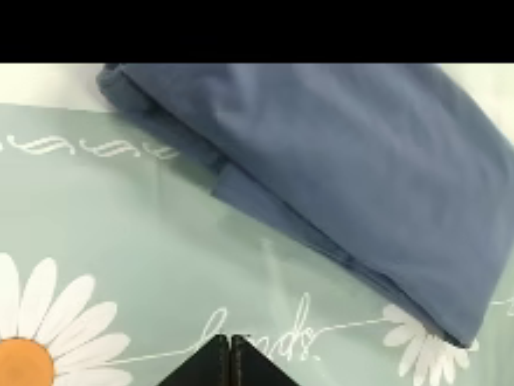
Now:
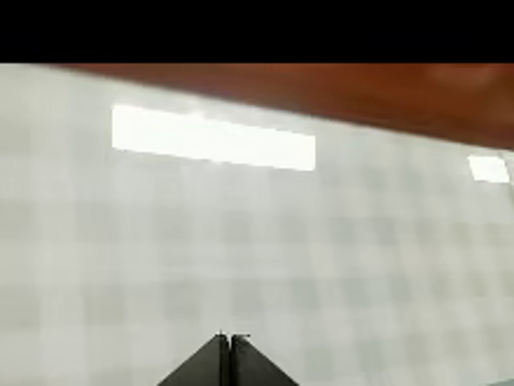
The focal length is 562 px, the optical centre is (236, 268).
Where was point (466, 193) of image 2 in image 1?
out of view
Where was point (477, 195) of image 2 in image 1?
out of view
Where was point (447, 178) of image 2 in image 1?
out of view
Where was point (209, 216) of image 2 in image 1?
out of view
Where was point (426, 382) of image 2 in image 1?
out of view
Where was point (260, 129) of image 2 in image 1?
out of view
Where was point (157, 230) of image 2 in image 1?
out of view
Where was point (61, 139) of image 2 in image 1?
out of view
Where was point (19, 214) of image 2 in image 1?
out of view
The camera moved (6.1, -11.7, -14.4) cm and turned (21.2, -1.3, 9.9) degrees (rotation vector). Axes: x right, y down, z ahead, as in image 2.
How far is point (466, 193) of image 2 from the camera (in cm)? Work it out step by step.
In image 1: out of view, so can't triangulate
Depth ~ 84.4 cm
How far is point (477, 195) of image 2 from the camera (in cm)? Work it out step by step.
In image 1: out of view, so can't triangulate
Depth ~ 85.7 cm
